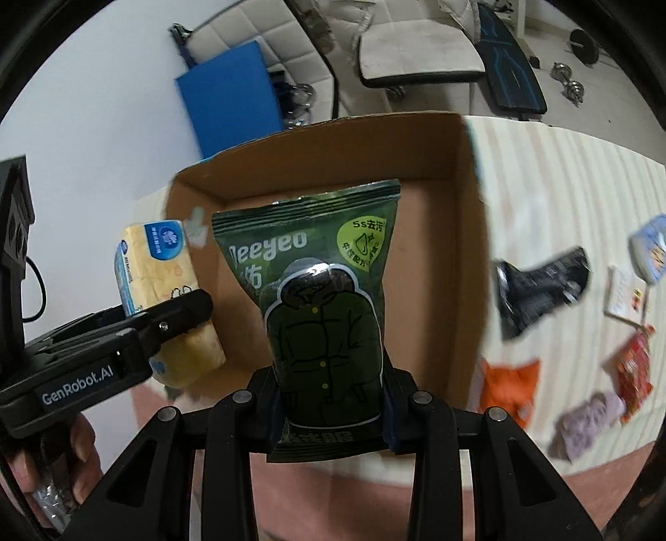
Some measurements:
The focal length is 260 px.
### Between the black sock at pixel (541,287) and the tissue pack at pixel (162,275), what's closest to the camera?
tissue pack

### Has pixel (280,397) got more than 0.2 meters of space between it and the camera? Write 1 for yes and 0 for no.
0

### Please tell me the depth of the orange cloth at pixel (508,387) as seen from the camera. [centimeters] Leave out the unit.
19.4

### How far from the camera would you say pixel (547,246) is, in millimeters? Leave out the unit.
196

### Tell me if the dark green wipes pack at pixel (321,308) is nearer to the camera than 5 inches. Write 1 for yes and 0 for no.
1

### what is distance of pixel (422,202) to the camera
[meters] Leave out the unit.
0.243

